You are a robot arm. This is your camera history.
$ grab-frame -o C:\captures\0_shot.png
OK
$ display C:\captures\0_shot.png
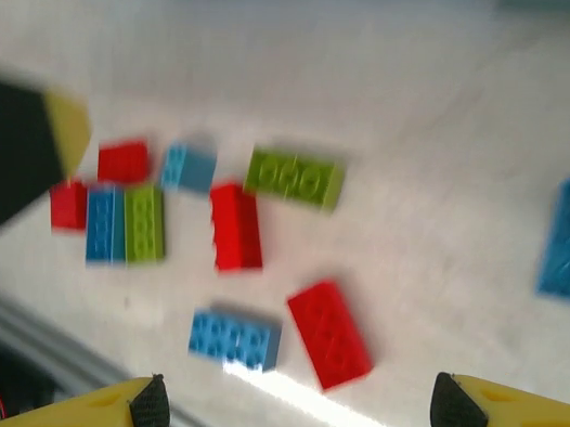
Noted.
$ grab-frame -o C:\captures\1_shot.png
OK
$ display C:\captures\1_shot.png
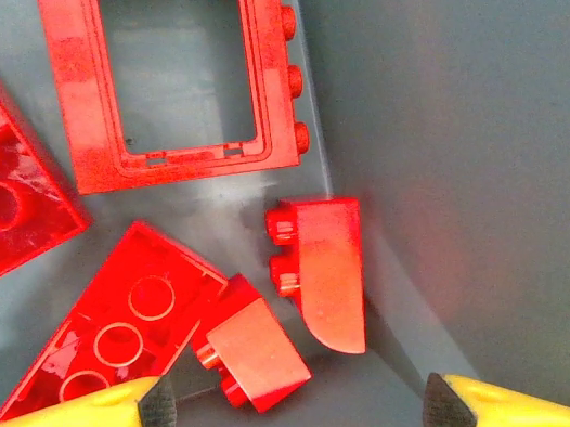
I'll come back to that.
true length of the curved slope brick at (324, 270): 4.4 cm
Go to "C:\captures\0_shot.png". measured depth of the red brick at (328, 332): 26.8 cm
